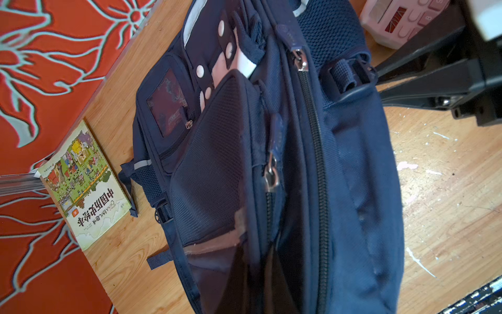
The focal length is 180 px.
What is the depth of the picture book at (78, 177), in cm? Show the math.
Actual size ≈ 23.5 cm
Edge pixels: (60, 146), (108, 228)
Size in the image = sqrt((108 - 60)^2 + (228 - 146)^2) = 95 px
Depth = focal length * actual size / size in the image = 180 * 23.5 / 95 = 44.5 cm
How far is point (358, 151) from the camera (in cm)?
12.0
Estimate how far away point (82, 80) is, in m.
0.408
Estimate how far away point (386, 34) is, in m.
0.248
